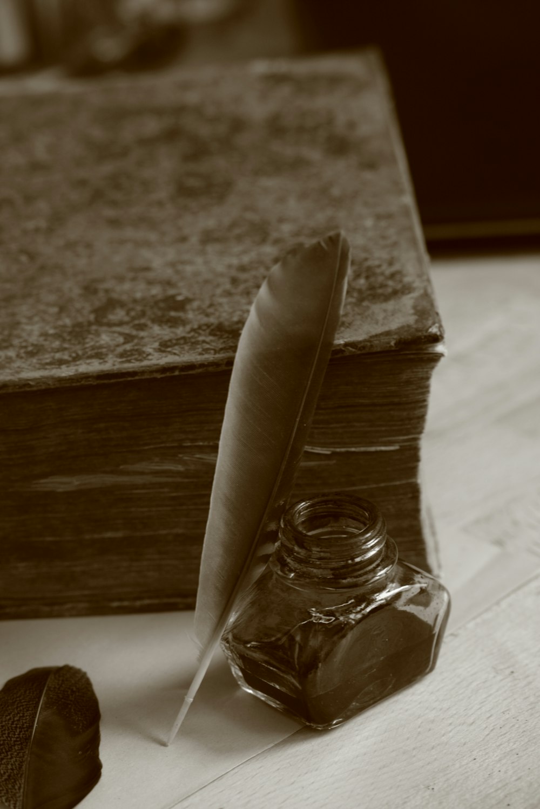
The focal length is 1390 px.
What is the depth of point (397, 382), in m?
0.390
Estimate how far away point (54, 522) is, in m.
0.416
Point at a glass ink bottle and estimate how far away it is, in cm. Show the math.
Position in the image: (335, 616)
Opposite edges: (287, 712), (382, 518)
Apparent size = sqrt((382 - 287)^2 + (712 - 518)^2) = 216 px
Real size: about 5.7 cm
Distance from the camera = focal length * real size / apparent size = 1390 * 5.7 / 216 = 36.7 cm
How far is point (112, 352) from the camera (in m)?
0.396
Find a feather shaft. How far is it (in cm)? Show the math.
Position in the image: (265, 426)
Opposite edges: (168, 742), (321, 240)
Apparent size = sqrt((321 - 168)^2 + (742 - 240)^2) = 525 px
Real size: about 13.5 cm
Distance from the camera = focal length * real size / apparent size = 1390 * 13.5 / 525 = 35.7 cm
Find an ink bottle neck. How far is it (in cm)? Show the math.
Position in the image: (335, 544)
Opposite edges: (278, 540), (397, 549)
Apparent size = sqrt((397 - 278)^2 + (549 - 540)^2) = 119 px
Real size: about 3.1 cm
Distance from the camera = focal length * real size / apparent size = 1390 * 3.1 / 119 = 36.2 cm
